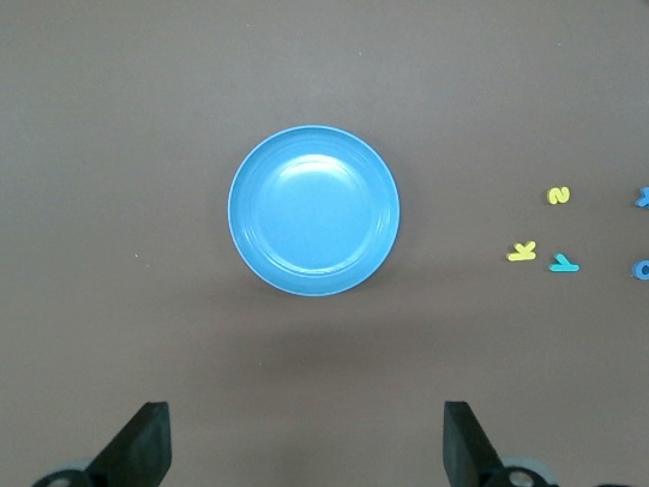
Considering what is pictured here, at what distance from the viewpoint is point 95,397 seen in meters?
0.599

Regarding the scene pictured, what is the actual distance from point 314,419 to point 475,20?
0.521 meters

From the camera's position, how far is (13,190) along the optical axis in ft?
1.837

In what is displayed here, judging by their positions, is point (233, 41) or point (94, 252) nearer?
point (233, 41)

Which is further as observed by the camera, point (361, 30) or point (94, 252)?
point (94, 252)

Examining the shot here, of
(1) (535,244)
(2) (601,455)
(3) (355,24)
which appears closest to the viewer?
(3) (355,24)

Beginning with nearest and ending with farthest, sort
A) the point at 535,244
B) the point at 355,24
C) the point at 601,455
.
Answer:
the point at 355,24
the point at 535,244
the point at 601,455

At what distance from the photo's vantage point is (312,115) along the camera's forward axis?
541 mm

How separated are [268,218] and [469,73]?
0.951ft

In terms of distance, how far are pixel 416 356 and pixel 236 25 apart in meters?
0.451

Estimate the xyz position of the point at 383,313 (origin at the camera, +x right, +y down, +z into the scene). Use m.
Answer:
(0.073, 0.087, 0.577)

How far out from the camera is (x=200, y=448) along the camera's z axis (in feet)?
1.995

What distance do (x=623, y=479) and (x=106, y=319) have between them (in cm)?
70.5

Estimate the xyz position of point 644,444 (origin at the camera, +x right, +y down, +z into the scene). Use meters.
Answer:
(0.422, 0.265, 0.600)

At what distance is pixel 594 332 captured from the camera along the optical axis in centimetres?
57.7

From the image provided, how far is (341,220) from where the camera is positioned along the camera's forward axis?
0.552 m

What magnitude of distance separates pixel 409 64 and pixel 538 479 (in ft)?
1.649

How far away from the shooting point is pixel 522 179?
0.549m

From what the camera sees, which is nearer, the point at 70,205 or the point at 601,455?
the point at 70,205

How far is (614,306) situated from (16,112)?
762mm

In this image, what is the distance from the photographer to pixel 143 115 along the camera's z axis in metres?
0.544

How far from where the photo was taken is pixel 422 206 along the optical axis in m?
0.556

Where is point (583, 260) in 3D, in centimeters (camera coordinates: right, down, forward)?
(32.0, 2.1, 56.3)
